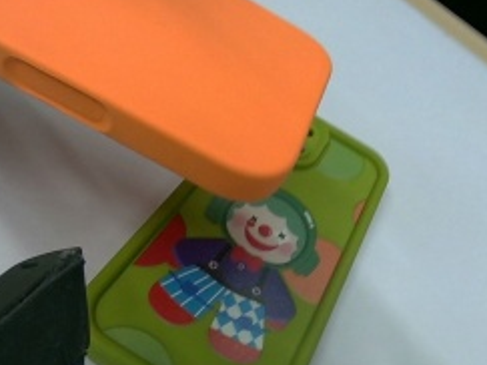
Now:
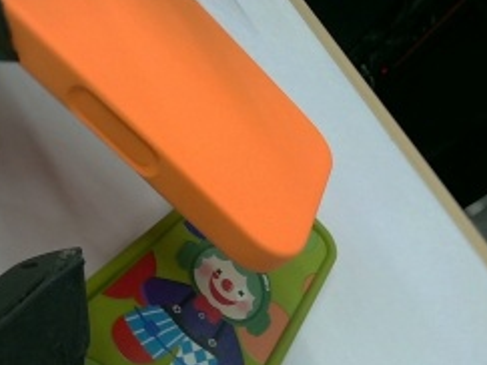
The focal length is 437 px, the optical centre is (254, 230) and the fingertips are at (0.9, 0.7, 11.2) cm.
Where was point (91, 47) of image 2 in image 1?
[17, 20]
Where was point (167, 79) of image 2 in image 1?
[109, 29]
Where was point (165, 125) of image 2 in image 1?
[110, 77]
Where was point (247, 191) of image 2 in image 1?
[218, 122]
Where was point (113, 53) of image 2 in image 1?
[43, 19]
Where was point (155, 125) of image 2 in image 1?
[98, 79]
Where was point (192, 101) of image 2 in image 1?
[142, 45]
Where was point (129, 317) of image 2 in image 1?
[164, 282]
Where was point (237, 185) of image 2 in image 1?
[204, 118]
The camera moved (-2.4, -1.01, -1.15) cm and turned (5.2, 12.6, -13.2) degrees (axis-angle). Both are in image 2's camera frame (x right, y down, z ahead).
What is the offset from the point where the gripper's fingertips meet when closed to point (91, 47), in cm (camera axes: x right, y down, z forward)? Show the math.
Match in image 1: (17, 20)
Lens distortion: small
With the camera's turn undone = (17, 20) rotated by (-5.2, -12.6, 13.2) degrees = (-50, -23)
Disparity in x = -50 - 91 = -141 px
Pixels from centre = -50 - 254 = -304 px
Depth = (focal length * move right - pixels from centre * move ahead) / disparity = (437 * (-2.4) - (-304) * (-1.15)) / (-141) = (-1048.8 - 349.6) / (-141) = -1398.4 / (-141) = 9.9 cm
Right of the camera = (x - centre x) * depth / focal length = (91 - 254) * 9.9 / 437 = -3.7 cm
Down from the camera = (y - centre y) * depth / focal length = (47 - 230) * 9.9 / 437 = -4.1 cm
Offset = (right, down, depth) - fingertips = (-3.7, -4.1, 9.9) - (0.9, 0.7, 11.2) = (-4.6, -4.8, -1.3) cm
If I closed now, would that point be between the fingertips? no
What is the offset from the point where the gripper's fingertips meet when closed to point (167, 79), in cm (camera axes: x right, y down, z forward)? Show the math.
Match in image 1: (109, 29)
Lens distortion: small
With the camera's turn undone = (109, 29) rotated by (-5.2, -12.6, 13.2) degrees = (52, 20)
Disparity in x = 52 - 167 = -115 px
Pixels from centre = 52 - 254 = -202 px
Depth = (focal length * move right - pixels from centre * move ahead) / disparity = (437 * (-2.4) - (-202) * (-1.15)) / (-115) = (-1048.8 - 232.3) / (-115) = -1281.1 / (-115) = 11.1 cm
Right of the camera = (x - centre x) * depth / focal length = (167 - 254) * 11.1 / 437 = -2.2 cm
Down from the camera = (y - centre y) * depth / focal length = (79 - 230) * 11.1 / 437 = -3.8 cm
Offset = (right, down, depth) - fingertips = (-2.2, -3.8, 11.1) - (0.9, 0.7, 11.2) = (-3.1, -4.5, -0.1) cm
If I closed now, would that point be between the fingertips? no
